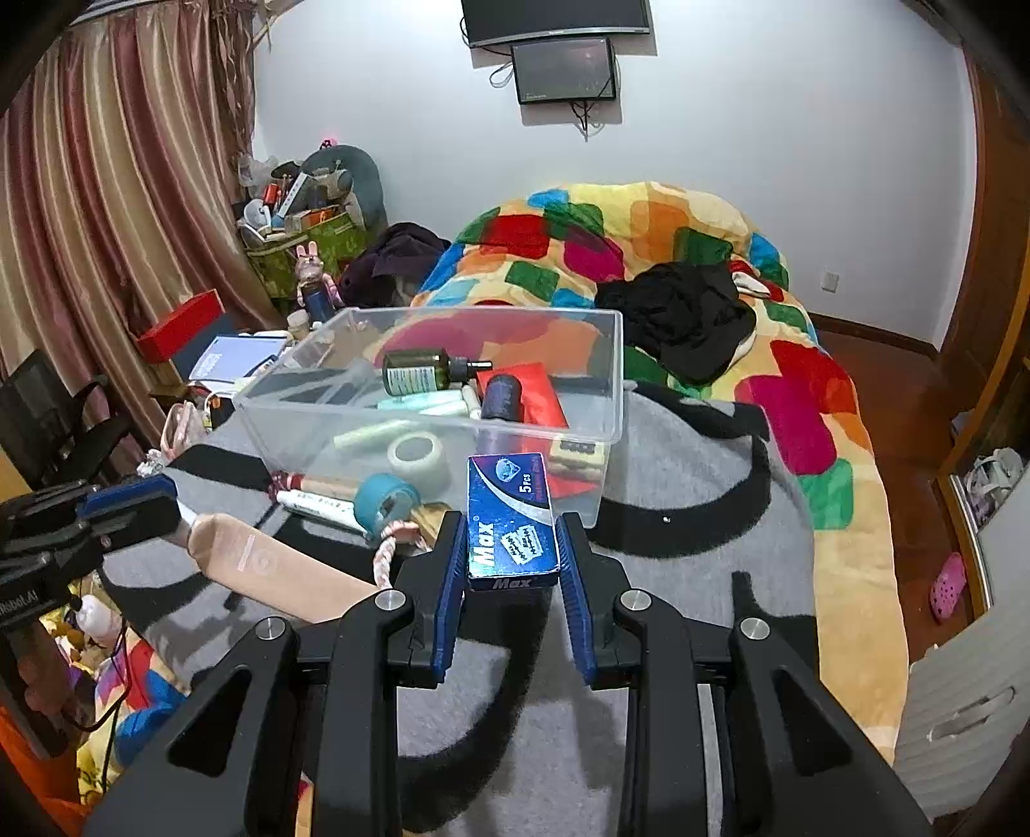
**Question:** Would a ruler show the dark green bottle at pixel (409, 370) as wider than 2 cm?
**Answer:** yep

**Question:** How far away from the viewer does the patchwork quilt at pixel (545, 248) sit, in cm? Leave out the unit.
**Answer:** 78.8

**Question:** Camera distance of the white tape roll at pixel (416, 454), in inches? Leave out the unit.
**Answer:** 8.6

